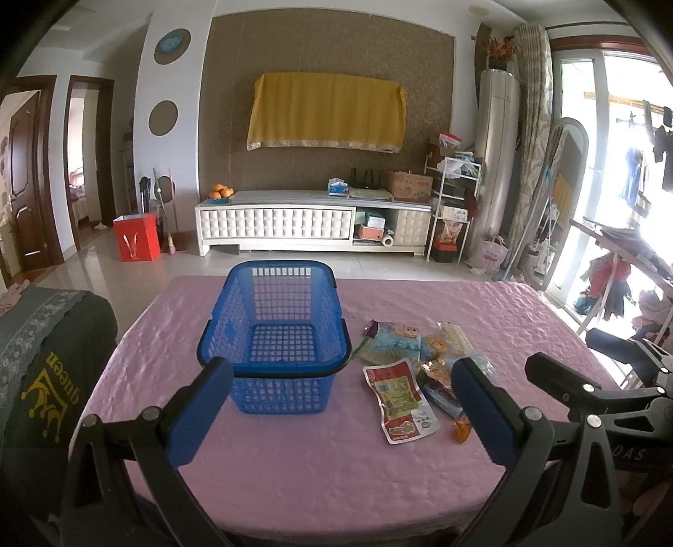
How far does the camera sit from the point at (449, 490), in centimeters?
22 centimeters
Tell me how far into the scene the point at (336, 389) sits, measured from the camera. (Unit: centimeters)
38 centimeters
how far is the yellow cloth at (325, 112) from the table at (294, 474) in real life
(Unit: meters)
1.99 meters
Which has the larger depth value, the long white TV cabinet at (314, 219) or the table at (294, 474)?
The long white TV cabinet
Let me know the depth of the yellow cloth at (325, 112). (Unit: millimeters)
1579 millimeters
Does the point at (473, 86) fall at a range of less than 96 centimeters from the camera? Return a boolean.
False
